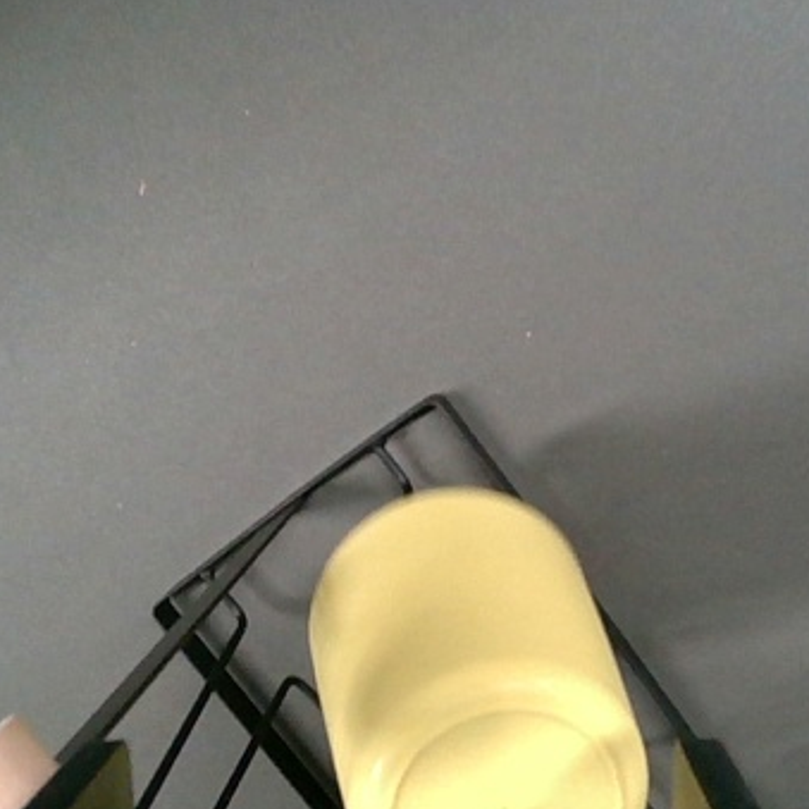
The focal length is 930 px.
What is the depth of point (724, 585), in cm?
31.6
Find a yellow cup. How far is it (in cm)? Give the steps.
Position in the image: (490, 755)
Edges: (331, 747), (617, 671)
Size in pixels = sqrt((617 - 331)^2 + (747 - 671)^2) = 296 px
Actual size ≈ 5.9 cm
Depth = focal length * actual size / size in pixels = 930 * 5.9 / 296 = 18.5 cm
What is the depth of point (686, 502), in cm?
31.1
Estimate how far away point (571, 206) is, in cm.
29.3
